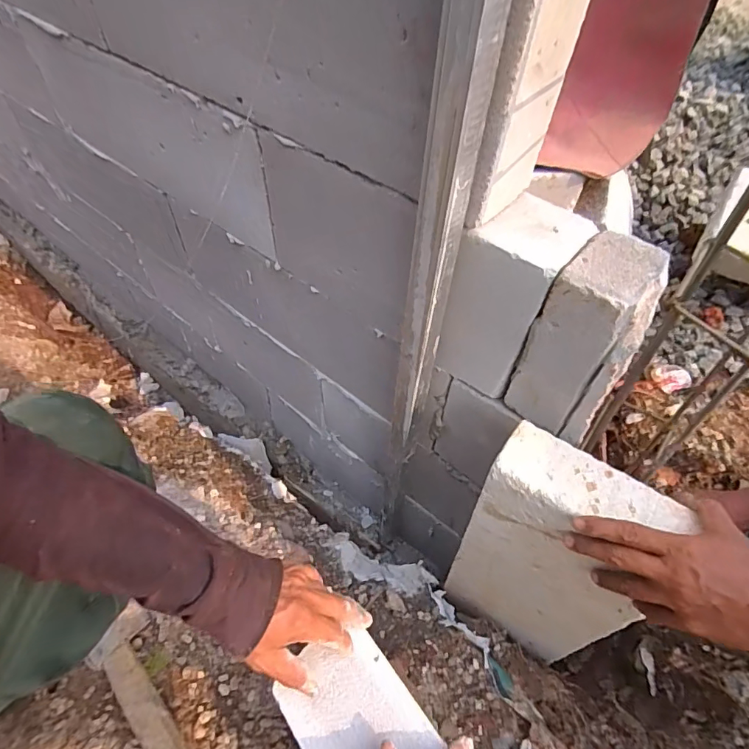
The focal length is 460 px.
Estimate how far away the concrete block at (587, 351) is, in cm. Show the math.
Edge pixels: (636, 236), (539, 426)
Real size ≈ 21.6 cm
Size in pixels = √((636 - 539)² + (426 - 236)²) = 213 px
Distance = focal length × real size / size in pixels = 460 × 21.6 / 213 = 46.6 cm
